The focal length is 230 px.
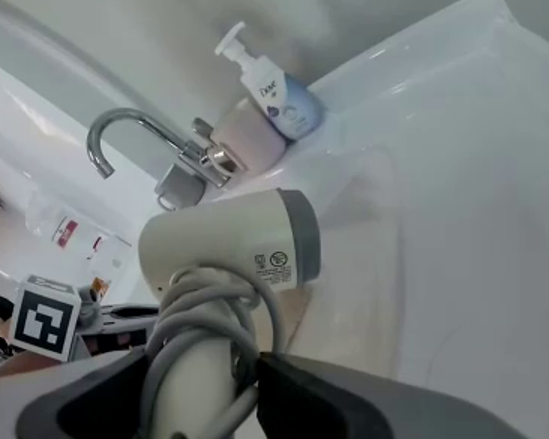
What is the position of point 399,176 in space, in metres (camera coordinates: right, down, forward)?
(0.143, -0.050, 0.258)

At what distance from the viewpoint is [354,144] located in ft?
0.924

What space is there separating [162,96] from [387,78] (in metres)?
0.530

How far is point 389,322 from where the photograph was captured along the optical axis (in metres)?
0.234

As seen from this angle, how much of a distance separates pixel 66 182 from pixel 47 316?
1078 mm

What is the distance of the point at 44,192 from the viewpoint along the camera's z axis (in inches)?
38.90

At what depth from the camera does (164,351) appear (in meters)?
0.070

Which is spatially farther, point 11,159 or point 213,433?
point 11,159

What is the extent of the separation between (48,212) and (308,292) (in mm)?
1613

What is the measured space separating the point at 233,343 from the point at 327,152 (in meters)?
0.266

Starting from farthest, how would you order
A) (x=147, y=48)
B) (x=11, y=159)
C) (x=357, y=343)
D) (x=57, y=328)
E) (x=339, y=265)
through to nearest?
(x=11, y=159), (x=147, y=48), (x=339, y=265), (x=357, y=343), (x=57, y=328)

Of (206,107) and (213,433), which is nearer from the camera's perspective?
(213,433)

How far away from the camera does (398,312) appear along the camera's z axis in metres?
0.234

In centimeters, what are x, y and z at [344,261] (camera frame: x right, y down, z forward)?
(9.9, 5.7, 32.5)

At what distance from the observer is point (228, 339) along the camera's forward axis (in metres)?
0.083

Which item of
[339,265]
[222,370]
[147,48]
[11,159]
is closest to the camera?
[222,370]

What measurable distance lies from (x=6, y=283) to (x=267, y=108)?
489.8 cm

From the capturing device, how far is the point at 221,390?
0.067 meters

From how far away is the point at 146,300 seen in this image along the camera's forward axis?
0.514 meters

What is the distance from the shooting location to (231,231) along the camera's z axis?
12.4 centimetres

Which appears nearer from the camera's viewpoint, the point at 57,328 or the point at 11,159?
the point at 57,328

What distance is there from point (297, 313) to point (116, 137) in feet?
2.110

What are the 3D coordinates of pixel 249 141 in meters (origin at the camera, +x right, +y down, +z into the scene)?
(-0.032, -0.112, 0.321)
